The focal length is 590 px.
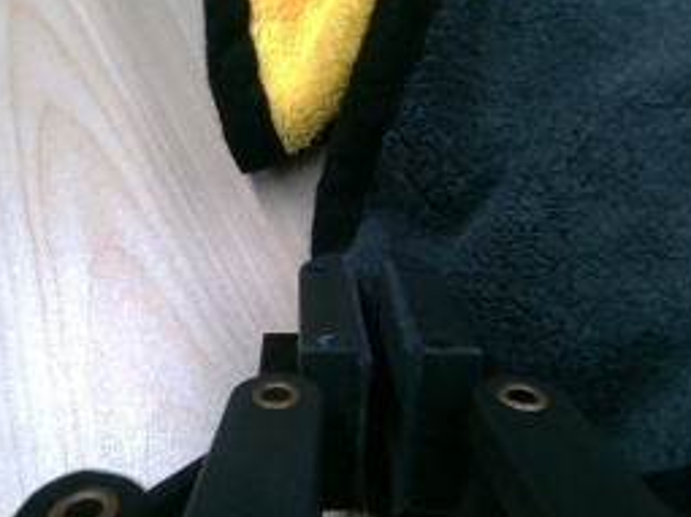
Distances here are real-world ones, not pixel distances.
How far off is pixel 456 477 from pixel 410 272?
0.101 feet

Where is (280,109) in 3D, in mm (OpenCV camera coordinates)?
(-13, -30, 117)

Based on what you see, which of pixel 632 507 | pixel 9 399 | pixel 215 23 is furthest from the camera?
pixel 215 23

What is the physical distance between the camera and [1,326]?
111 millimetres

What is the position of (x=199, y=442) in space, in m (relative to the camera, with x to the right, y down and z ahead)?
(-0.026, 0.033, 0.104)

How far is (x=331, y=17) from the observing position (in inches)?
4.75

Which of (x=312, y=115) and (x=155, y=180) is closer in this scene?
(x=312, y=115)

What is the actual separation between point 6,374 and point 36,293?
0.02 m

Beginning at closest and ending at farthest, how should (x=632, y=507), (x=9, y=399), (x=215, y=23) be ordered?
(x=632, y=507)
(x=9, y=399)
(x=215, y=23)

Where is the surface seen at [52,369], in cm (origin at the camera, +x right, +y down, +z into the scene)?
(-5.6, 2.1, 10.8)

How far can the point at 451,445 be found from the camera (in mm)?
75

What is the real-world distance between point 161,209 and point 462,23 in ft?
0.23

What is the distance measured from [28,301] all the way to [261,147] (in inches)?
2.26

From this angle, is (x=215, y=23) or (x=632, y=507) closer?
(x=632, y=507)

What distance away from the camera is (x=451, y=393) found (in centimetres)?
7.4

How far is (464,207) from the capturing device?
10.6 centimetres

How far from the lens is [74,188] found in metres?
0.13

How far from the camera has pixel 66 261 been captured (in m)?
0.12

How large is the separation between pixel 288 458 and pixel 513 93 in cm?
7.7

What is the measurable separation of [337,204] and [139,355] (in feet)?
0.16

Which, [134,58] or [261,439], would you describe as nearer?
[261,439]

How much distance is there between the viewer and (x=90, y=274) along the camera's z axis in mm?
118

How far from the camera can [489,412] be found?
6.8 centimetres
